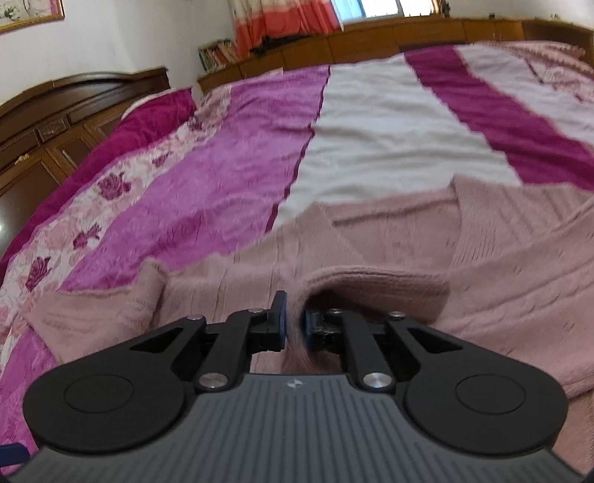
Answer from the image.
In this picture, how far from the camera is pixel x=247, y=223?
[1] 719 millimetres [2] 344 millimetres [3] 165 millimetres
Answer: [2]
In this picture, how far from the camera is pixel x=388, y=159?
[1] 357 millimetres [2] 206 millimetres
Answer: [1]
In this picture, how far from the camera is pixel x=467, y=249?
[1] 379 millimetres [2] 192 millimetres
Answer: [2]
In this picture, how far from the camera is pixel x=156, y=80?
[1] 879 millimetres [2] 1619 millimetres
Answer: [2]
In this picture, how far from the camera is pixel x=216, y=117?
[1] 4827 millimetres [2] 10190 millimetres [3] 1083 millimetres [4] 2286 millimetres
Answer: [3]
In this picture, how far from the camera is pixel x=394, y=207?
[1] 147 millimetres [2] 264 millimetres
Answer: [2]
